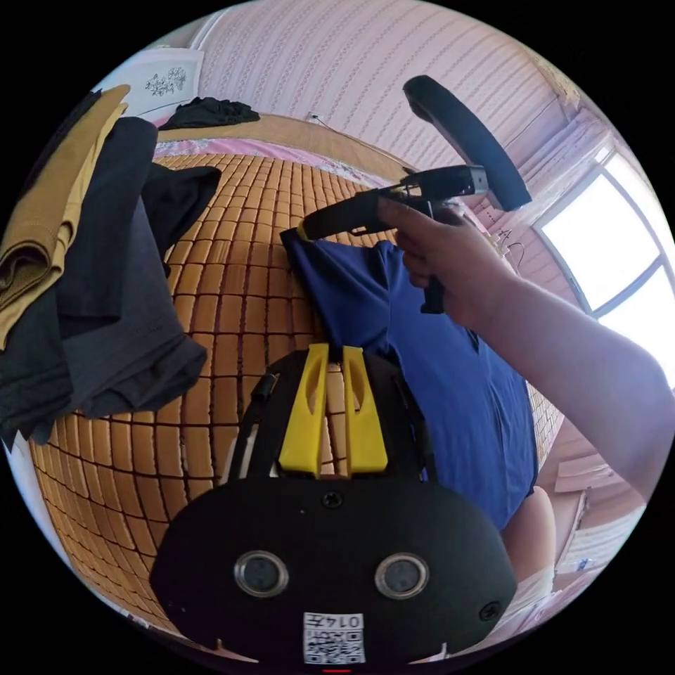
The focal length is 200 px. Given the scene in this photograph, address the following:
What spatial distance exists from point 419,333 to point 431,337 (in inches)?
1.14

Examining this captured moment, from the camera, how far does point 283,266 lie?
0.245m

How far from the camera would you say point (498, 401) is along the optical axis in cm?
33.9

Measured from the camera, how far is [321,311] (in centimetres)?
23.4

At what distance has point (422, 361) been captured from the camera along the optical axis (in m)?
0.279

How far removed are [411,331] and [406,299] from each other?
6.0 centimetres

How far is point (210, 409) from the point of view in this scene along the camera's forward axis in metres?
0.151

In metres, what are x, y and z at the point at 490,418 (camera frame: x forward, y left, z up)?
(0.305, -0.291, -0.143)

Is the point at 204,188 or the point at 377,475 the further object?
the point at 204,188

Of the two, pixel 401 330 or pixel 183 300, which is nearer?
pixel 183 300

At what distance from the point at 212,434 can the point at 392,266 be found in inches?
13.88

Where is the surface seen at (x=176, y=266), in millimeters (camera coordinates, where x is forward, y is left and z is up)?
(182, 202, 96)

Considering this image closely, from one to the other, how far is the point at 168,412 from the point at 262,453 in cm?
14.6

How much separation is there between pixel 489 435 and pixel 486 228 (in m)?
2.377

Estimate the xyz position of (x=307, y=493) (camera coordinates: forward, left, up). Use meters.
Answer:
(0.047, 0.010, -0.043)

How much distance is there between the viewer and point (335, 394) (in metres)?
0.206

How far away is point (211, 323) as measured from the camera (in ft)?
0.596

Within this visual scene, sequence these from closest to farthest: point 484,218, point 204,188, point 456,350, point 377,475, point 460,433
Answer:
point 377,475, point 204,188, point 460,433, point 456,350, point 484,218

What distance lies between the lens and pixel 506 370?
0.404 meters

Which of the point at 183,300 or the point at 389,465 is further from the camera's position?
the point at 183,300

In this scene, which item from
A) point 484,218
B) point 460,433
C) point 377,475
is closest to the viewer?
point 377,475

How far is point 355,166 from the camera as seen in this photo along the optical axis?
0.611 meters
